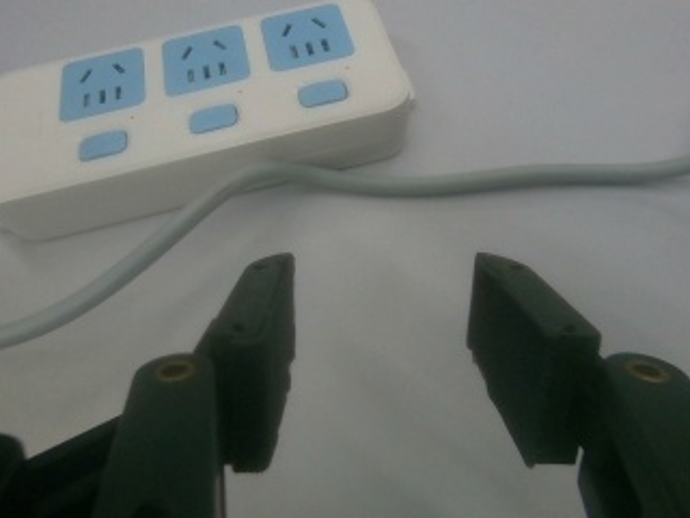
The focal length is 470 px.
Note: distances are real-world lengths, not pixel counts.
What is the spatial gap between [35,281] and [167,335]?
0.202 feet

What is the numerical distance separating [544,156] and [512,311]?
0.437 feet

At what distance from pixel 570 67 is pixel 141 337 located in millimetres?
216

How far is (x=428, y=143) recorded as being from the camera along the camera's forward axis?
0.20 metres

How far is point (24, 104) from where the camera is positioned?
0.18 m

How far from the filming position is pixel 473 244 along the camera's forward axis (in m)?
0.18

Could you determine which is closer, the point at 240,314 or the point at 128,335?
the point at 240,314

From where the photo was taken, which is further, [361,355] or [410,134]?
[410,134]

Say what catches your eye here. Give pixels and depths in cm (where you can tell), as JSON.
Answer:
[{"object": "strip", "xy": [199, 119], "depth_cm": 17.5}, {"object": "cord", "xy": [533, 180]}]

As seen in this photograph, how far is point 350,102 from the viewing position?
0.17 m

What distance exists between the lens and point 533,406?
0.247ft

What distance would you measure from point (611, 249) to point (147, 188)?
0.572 ft

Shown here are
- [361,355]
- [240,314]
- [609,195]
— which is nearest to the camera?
[240,314]

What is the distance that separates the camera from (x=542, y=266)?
171 mm

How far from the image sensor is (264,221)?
0.614 feet

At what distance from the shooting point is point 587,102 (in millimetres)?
204

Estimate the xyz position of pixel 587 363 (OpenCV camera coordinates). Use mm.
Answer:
(37, 16, 71)

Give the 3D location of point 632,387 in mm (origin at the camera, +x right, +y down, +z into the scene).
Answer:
(40, 18, 64)
